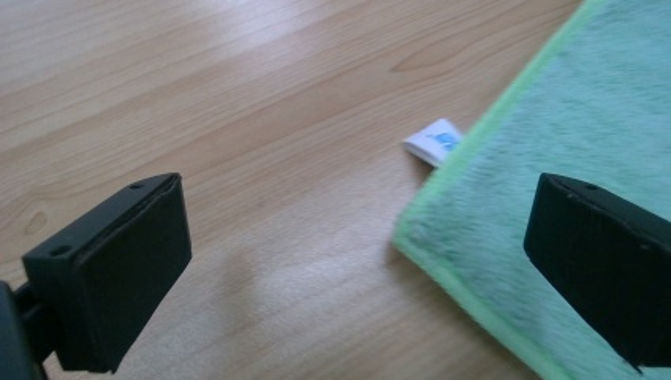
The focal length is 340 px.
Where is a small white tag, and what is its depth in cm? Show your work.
Location: (434, 143)
Opposite edges: (421, 130), (449, 152)
Span in pixels = √((449 − 421)² + (152 − 130)²) = 36 px
Actual span ≈ 1.4 cm
Depth = focal length × actual span ÷ span in pixels = 340 × 1.4 ÷ 36 = 13.2 cm
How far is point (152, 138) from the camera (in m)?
0.14
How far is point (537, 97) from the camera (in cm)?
15.0
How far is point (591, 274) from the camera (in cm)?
7.1
